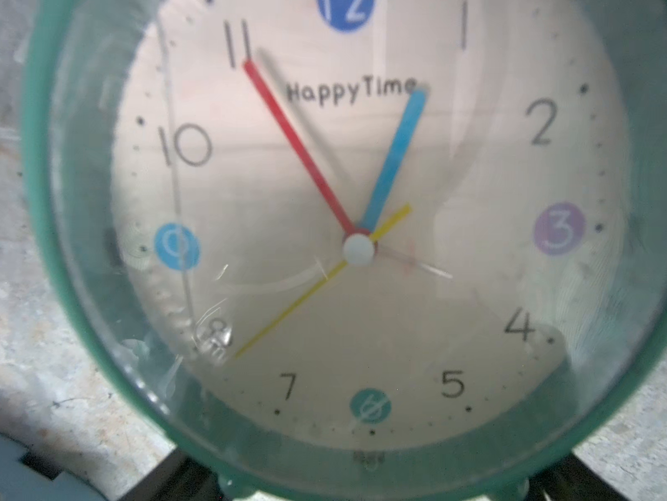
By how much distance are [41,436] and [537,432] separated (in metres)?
0.19

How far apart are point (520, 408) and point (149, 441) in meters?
0.14

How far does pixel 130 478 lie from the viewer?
0.443 ft

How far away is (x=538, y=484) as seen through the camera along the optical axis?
0.06 m

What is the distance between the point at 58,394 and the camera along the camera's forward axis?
127 mm

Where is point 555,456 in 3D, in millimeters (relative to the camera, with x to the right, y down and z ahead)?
(51, 44, 60)

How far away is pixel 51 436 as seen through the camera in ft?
0.44

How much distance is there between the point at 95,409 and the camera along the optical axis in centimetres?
12.7

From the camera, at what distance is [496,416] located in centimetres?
6.6

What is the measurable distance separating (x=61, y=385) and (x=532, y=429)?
0.17 meters

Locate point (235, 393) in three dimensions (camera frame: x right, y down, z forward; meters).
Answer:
(-0.024, 0.034, 0.075)

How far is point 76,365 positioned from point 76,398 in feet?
0.05

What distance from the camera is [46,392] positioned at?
12.7 centimetres

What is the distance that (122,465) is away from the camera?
0.13 m
